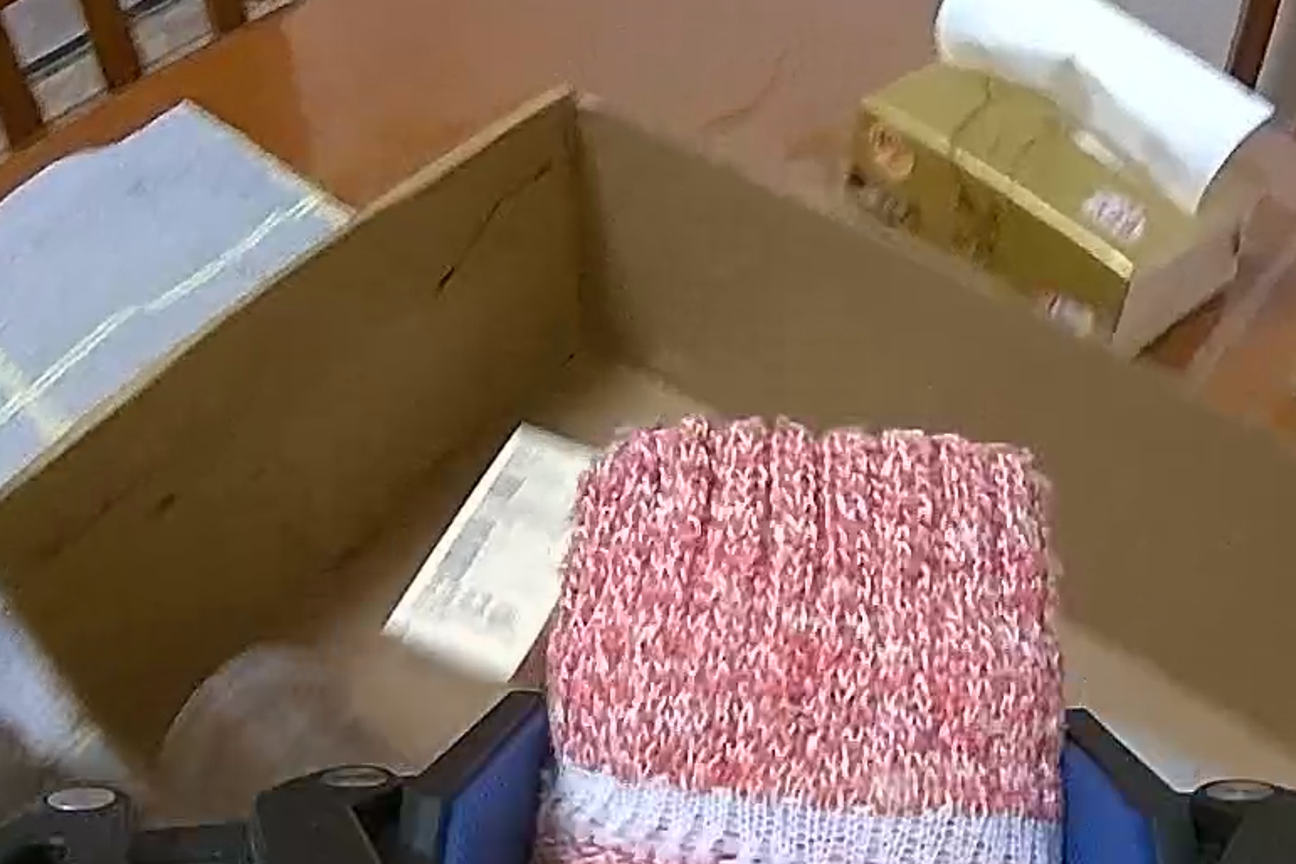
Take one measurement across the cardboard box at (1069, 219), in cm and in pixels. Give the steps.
Physical span: about 14.9 cm
Endpoints: (866, 101), (1206, 299)
Apparent span = sqrt((1206 - 866)^2 + (299 - 101)^2) = 393 px
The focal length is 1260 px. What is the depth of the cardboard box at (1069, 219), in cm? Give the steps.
Distance = focal length * physical span / apparent span = 1260 * 14.9 / 393 = 47.8 cm
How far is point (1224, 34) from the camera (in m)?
1.099
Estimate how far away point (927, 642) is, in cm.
12.5
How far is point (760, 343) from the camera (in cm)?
37.7
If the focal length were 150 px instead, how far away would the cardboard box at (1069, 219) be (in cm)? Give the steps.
Distance = focal length * physical span / apparent span = 150 * 14.9 / 393 = 5.7 cm
